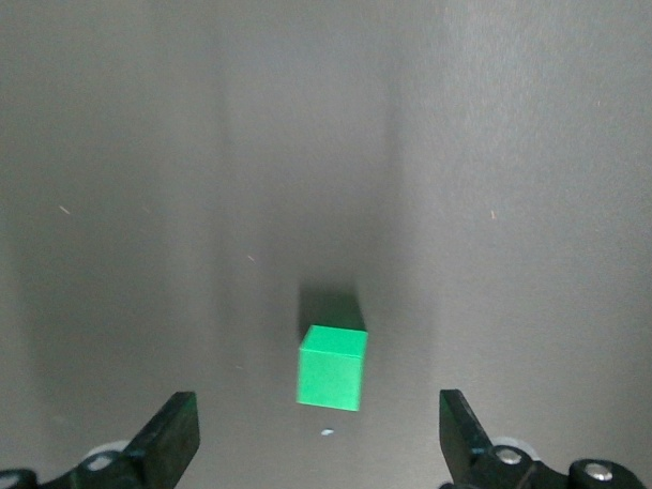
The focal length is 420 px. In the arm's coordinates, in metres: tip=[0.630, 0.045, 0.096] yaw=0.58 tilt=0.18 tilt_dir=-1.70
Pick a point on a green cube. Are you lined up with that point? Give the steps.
Green cube: pixel (332, 352)
Going straight down, the gripper lands at: (341, 344)
Gap right in the image ~ -0.005 m
Gap up in the image ~ -0.002 m
Image right, in the arm's axes = (cos(yaw), sin(yaw)) = (cos(0.58), sin(0.58)) = (0.836, 0.548)
Image up, in the arm's axes = (-sin(yaw), cos(yaw)) = (-0.548, 0.836)
Move = gap right * image right + gap up * image up = -0.005 * (0.836, 0.548) + (-0.002) * (-0.548, 0.836) = (-0.003, -0.004) m
Target = tip + move = (0.630, 0.045) + (-0.003, -0.004) = (0.627, 0.041) m
Length of the move = sqrt((-0.003)**2 + (-0.004)**2) = 0.005 m
Lined up (within 0.02 m)? 0.005 < 0.02, so yes
